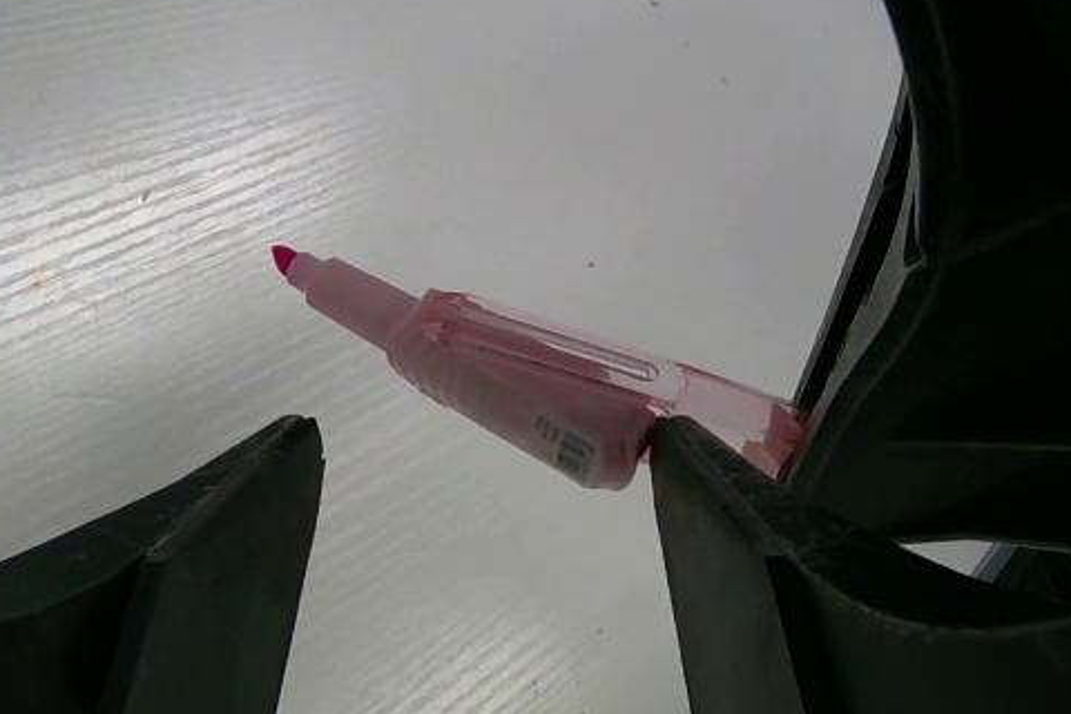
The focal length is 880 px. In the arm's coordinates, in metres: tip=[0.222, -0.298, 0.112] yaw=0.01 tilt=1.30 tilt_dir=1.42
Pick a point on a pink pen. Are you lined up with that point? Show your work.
Pink pen: at (579, 400)
Going straight down, the gripper lands at: (482, 431)
Error right in the picture ≈ 0.012 m
Error up in the picture ≈ 0.004 m
Picture right, in the arm's axes = (cos(yaw), sin(yaw)) = (cos(0.01), sin(0.01)) = (1.000, 0.010)
Picture up, in the arm's axes = (-sin(yaw), cos(yaw)) = (-0.010, 1.000)
Move = error right × picture right + error up × picture up = 0.012 × (1.000, 0.010) + 0.004 × (-0.010, 1.000) = (0.012, 0.004) m
Goal = tip + move = (0.222, -0.298) + (0.012, 0.004) = (0.234, -0.294) m
Distance to move = √(0.012² + 0.004²) = 0.013 m
Lined up (within 0.02 m)? 0.013 < 0.02, so yes
